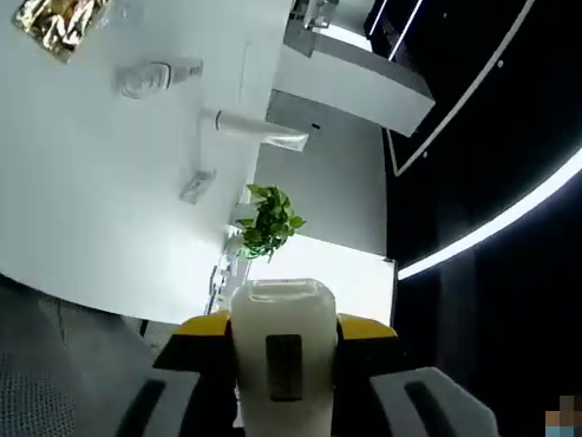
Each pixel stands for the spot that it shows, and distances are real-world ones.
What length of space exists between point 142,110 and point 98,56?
0.10m

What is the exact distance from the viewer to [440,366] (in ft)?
6.26

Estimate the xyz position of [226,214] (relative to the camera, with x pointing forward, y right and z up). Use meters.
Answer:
(1.073, -0.286, 0.017)

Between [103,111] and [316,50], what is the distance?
295.3 centimetres

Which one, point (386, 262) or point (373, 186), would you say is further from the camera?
point (373, 186)

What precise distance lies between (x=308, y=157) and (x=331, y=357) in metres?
3.47

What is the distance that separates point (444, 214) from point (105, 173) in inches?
120.15

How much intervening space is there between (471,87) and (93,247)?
322.8cm

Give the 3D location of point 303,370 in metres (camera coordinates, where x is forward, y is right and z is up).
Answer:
(0.084, 0.005, -0.059)

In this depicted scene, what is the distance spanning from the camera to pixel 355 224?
3.25 metres

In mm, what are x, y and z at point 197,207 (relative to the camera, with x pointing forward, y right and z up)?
(561, -220, 25)

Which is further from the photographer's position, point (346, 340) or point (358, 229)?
point (358, 229)

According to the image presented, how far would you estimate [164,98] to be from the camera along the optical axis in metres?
0.25

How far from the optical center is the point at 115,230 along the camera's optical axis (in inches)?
8.91

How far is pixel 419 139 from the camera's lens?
3.15m

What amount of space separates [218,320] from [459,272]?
271.0 cm

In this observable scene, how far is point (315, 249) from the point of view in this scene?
295.9cm

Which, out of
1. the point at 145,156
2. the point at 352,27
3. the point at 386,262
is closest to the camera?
the point at 145,156

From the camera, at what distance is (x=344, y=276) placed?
2.91 metres

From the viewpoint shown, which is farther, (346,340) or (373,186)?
(373,186)

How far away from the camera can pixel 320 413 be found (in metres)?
0.08

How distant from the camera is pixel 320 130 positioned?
3.68m

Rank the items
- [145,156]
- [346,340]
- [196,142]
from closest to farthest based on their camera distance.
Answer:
[346,340] < [145,156] < [196,142]
